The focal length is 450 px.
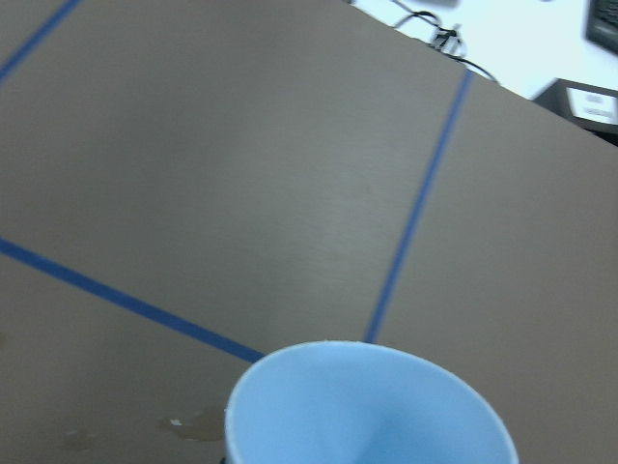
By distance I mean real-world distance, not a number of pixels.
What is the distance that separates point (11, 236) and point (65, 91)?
0.456 ft

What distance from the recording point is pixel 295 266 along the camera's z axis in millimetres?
394

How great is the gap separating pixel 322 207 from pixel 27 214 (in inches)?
9.63

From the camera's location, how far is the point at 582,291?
46.7cm

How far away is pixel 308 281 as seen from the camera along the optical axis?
0.39m

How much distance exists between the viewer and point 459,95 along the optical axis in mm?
521

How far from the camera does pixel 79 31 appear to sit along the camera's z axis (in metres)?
0.42

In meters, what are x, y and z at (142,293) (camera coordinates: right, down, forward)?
(-0.132, 0.050, 0.352)

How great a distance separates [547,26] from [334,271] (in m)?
0.67

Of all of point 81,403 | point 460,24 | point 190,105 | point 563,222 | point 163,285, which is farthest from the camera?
point 460,24

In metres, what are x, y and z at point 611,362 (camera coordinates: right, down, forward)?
(0.304, 0.132, 0.446)

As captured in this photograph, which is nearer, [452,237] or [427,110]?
[452,237]

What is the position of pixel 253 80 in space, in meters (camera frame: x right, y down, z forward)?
(-0.056, -0.152, 0.452)

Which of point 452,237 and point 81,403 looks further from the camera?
point 452,237

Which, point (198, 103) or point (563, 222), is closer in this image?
point (198, 103)

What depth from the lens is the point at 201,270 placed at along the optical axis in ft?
1.22

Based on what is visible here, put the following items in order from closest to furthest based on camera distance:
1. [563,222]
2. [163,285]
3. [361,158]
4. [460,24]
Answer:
[163,285] → [361,158] → [563,222] → [460,24]

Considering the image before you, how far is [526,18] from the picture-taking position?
768mm

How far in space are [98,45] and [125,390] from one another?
1.021 ft

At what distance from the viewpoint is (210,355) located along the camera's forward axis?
349 millimetres

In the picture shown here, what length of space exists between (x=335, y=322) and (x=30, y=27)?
1.266 ft

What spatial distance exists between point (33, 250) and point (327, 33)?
368 millimetres

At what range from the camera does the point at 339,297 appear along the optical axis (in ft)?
1.29
